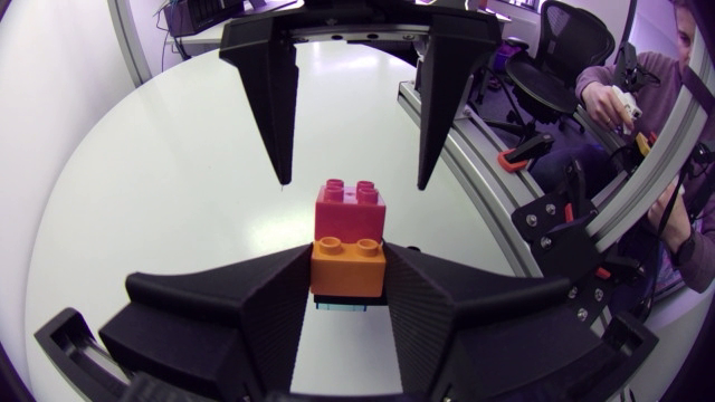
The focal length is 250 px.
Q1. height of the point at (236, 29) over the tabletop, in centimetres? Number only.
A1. 20.2

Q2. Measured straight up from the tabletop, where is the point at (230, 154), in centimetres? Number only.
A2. 0.0

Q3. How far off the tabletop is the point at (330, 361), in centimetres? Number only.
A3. 0.0

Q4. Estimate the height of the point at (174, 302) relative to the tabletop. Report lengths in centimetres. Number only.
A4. 19.1

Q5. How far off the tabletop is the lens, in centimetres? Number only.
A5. 23.4

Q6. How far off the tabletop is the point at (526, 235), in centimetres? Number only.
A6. 4.4

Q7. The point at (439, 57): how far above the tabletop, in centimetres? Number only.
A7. 19.2

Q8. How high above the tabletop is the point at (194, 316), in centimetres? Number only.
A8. 18.9

